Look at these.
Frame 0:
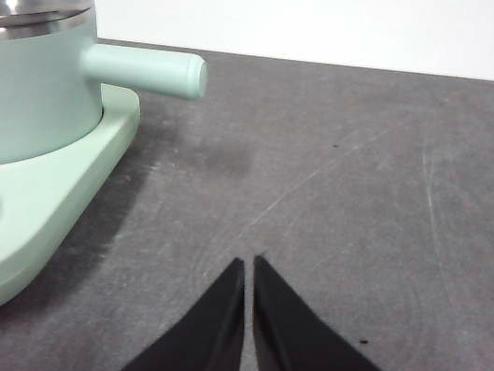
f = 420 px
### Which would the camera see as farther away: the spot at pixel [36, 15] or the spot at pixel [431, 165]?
Probably the spot at pixel [431, 165].

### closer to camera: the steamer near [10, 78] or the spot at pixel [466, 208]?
The steamer near [10, 78], by the look of it.

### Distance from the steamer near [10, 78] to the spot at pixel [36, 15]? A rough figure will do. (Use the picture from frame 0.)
That's roughly 4 centimetres.

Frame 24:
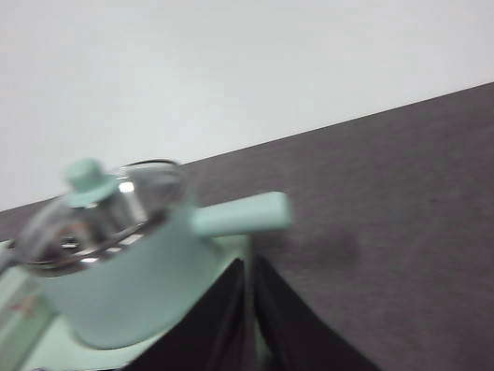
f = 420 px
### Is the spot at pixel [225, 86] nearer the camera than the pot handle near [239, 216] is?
No.

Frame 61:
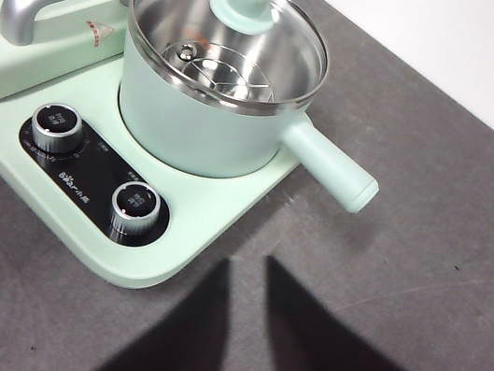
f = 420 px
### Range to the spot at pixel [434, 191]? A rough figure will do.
It's 52 centimetres away.

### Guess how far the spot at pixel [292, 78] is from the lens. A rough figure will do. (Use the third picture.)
About 36 centimetres from the camera.

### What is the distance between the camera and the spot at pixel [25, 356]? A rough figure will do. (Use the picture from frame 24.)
The depth is 38 centimetres.

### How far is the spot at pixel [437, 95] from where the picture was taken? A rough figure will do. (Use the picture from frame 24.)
The spot at pixel [437, 95] sits about 69 centimetres away.

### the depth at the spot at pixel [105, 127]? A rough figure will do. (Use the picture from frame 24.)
Maybe 82 centimetres.

